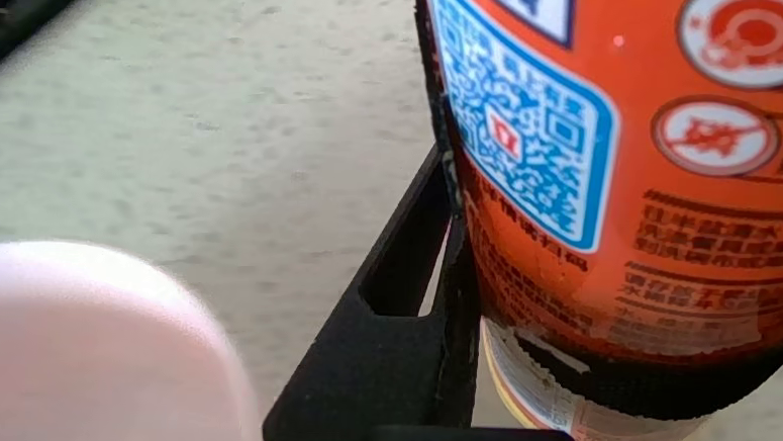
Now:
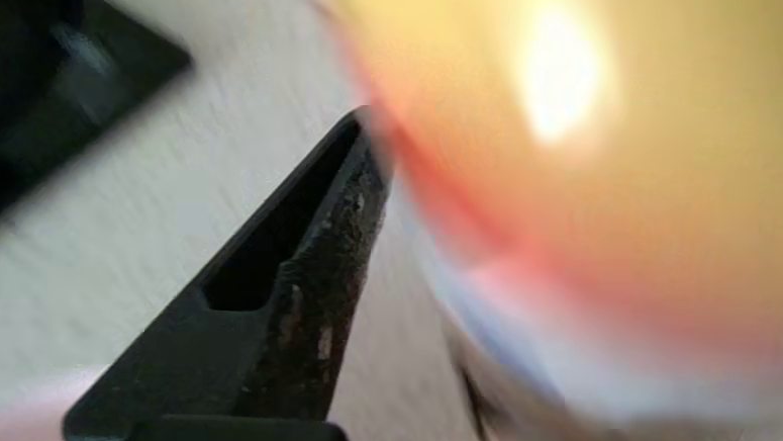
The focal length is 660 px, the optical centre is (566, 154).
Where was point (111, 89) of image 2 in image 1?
out of view
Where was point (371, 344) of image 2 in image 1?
[319, 226]
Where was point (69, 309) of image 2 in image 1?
out of view
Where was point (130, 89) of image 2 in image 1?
out of view
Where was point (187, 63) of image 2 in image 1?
out of view
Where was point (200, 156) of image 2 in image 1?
[129, 52]
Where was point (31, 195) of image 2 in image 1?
out of view
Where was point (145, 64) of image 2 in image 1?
out of view
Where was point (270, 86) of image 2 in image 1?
out of view
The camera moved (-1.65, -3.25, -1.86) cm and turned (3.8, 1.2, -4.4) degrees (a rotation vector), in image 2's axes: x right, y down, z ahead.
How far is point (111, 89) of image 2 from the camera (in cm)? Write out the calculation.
Match in image 1: out of view, so can't triangulate
Estimated depth: about 25.5 cm
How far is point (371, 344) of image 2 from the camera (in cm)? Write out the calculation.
Match in image 1: (319, 226)
Lens distortion: small
Corrected for the turn = (319, 226) rotated by (-3.8, -1.2, 4.4) degrees = (294, 251)
Shift in y = 251 - 344 = -93 px
Pixels from centre = 251 - 154 = 97 px
Depth = (focal length * move down - pixels from centre * move ahead) / shift = (660 * (-3.25) - 97 * (-1.86)) / (-93) = (-2145 - (-180.42)) / (-93) = -1964.58 / (-93) = 21.1 cm
